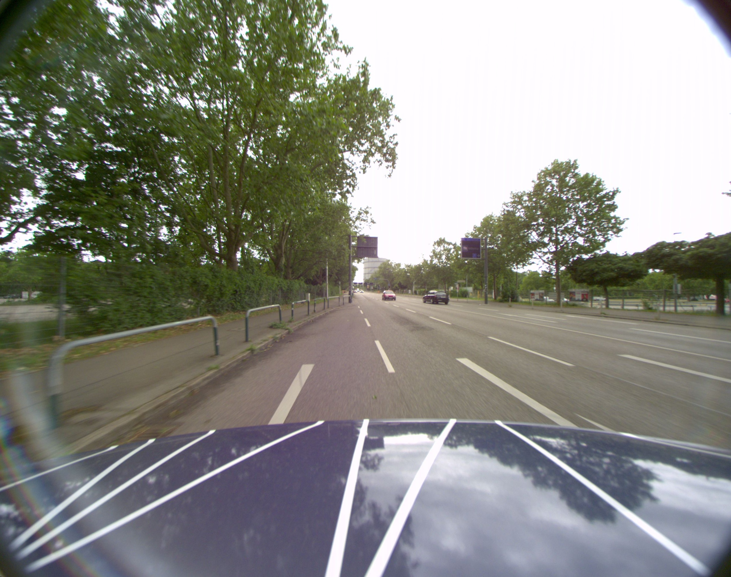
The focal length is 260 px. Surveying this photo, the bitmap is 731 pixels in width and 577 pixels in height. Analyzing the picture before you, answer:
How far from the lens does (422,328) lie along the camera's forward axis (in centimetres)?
1024

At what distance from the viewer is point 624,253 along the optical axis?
21.4 meters

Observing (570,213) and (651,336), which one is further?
(570,213)

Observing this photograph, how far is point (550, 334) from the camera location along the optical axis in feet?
28.3

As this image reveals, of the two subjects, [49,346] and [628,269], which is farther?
[628,269]

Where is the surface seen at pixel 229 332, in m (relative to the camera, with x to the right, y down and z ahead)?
(-4.92, 1.49, 9.22)

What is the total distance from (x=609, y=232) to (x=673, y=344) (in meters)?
19.2

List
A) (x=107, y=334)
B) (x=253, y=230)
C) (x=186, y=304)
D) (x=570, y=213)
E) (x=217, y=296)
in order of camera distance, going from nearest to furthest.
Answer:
(x=107, y=334) → (x=186, y=304) → (x=217, y=296) → (x=253, y=230) → (x=570, y=213)

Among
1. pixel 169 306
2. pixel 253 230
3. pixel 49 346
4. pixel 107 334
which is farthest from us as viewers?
pixel 253 230

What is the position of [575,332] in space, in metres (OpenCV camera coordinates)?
(7.36, 1.43, 9.05)

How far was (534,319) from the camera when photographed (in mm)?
13004

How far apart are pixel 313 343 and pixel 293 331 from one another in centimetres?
244

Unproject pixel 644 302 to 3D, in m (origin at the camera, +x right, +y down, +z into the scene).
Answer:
(19.69, 0.80, 18.19)

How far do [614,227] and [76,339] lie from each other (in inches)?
1240

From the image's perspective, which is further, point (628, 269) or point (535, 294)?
point (535, 294)

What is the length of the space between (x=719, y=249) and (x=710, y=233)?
12.2ft

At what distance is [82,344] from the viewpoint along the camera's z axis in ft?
21.3

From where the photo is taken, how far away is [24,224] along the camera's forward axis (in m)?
14.6

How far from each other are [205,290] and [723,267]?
82.2ft

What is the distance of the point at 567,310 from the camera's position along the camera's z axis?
64.3 feet

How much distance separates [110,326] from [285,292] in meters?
14.0

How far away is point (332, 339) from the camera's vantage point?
28.9 feet

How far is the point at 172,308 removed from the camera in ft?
31.5
